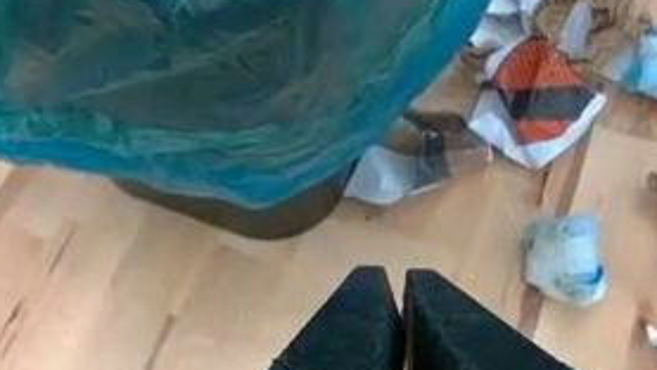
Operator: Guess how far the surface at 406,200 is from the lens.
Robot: The surface at 406,200 sits 17.0 inches from the camera.
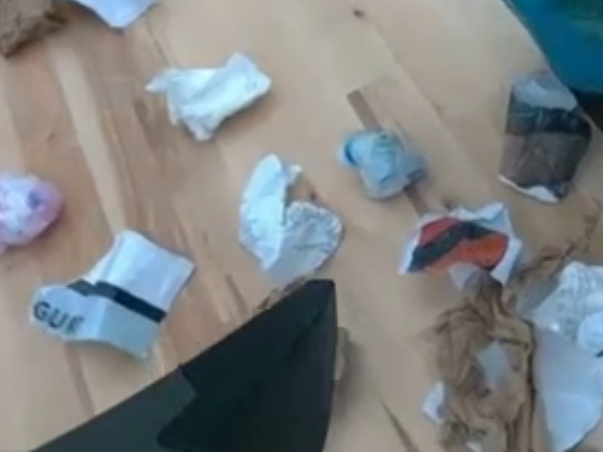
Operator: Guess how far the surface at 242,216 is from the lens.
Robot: The surface at 242,216 sits 17.9 inches from the camera.
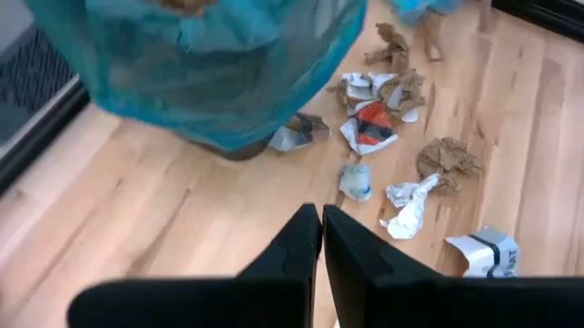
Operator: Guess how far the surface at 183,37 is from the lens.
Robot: The surface at 183,37 sits 6.1 inches from the camera.
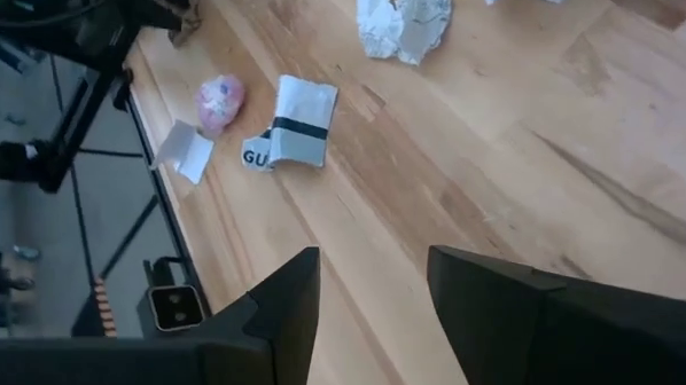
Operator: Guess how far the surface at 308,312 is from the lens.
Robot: The surface at 308,312 sits 3.2 inches from the camera.
